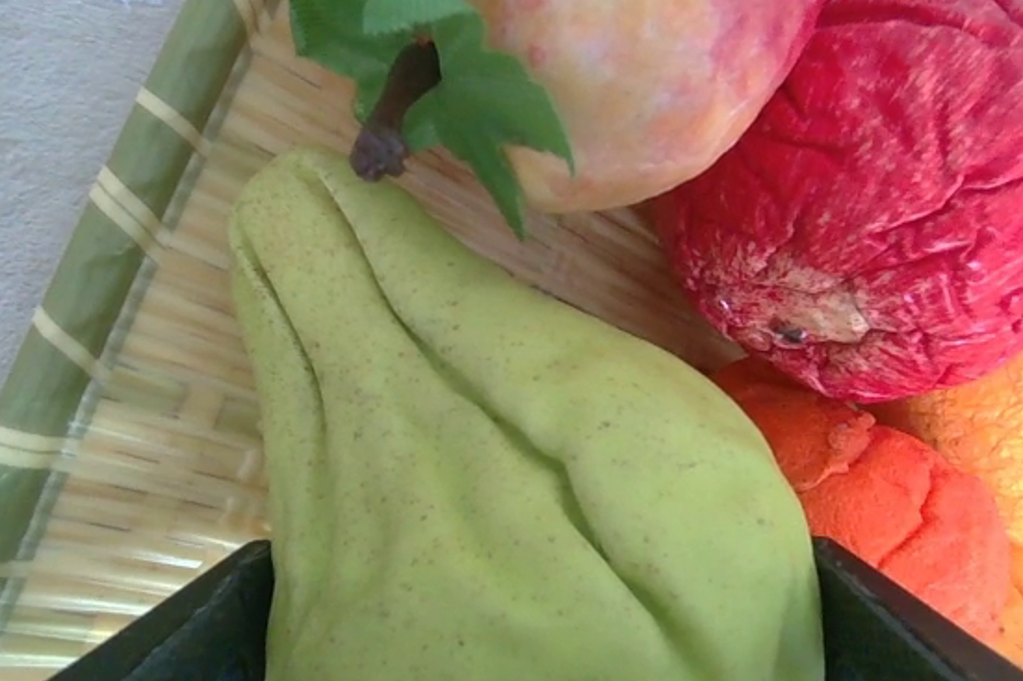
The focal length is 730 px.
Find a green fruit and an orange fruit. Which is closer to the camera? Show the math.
Green fruit: pixel (517, 516), depth ≈ 7.2 cm
Orange fruit: pixel (888, 507), depth ≈ 10.3 cm
Depths: 7.2 < 10.3
Answer: green fruit
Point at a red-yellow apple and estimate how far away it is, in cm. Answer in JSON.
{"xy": [628, 15], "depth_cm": 6.7}
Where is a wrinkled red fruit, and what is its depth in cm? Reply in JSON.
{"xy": [906, 201], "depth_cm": 8.4}
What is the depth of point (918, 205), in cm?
8.4
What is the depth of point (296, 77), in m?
0.104
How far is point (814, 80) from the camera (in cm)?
9.1
